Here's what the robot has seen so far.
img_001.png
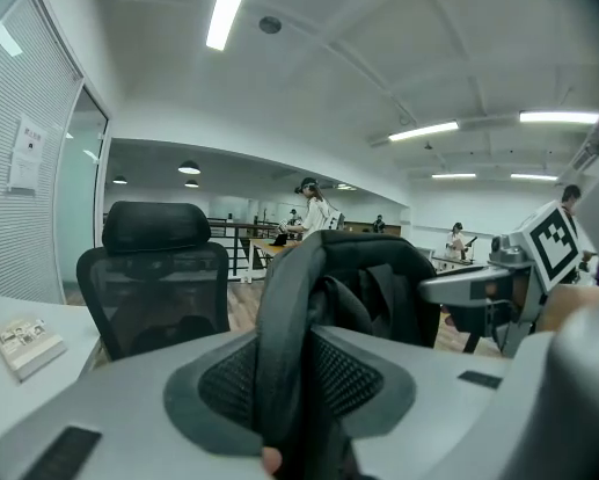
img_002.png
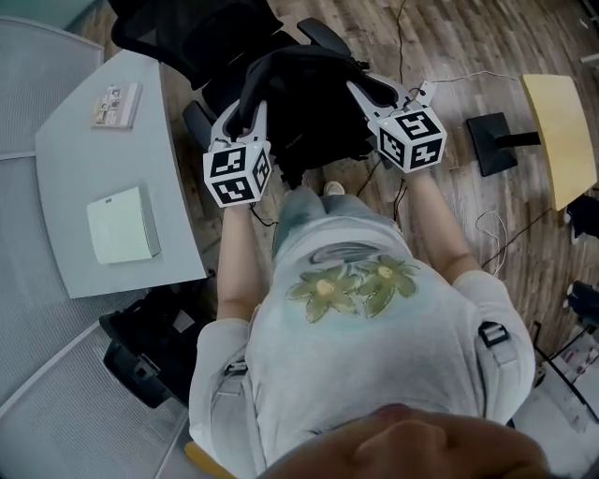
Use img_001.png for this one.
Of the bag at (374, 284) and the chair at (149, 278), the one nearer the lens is the bag.
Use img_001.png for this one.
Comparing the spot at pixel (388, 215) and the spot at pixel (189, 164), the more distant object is the spot at pixel (388, 215).
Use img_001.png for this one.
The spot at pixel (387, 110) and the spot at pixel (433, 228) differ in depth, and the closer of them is the spot at pixel (387, 110).
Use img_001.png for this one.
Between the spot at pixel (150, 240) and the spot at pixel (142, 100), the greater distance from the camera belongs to the spot at pixel (142, 100).
